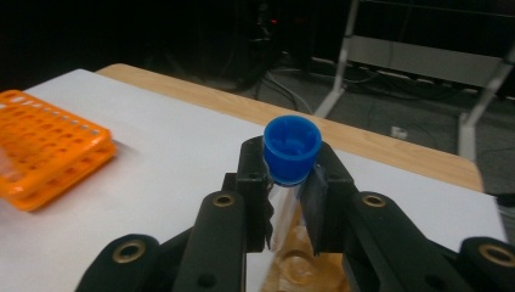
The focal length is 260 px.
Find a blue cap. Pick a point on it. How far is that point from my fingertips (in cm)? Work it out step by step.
Where the fingertips would meet: pixel (277, 166), depth: about 11.2 cm
Blue cap: pixel (292, 138), depth: about 9.0 cm
Forward = object depth - fingertip depth = 9.0 - 11.2 = -2.2 cm
Right of the fingertips: about 0.3 cm
Down from the fingertips: about -1.1 cm
Total distance = sqrt(forward^2 + right^2 + down^2) = sqrt((-2.2)^2 + 0.3^2 + (-1.1)^2) = 2.5 cm
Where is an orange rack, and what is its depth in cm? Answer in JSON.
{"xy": [56, 146], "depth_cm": 32.2}
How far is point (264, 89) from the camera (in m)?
1.82
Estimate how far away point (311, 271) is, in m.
0.24
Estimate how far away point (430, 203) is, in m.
0.31
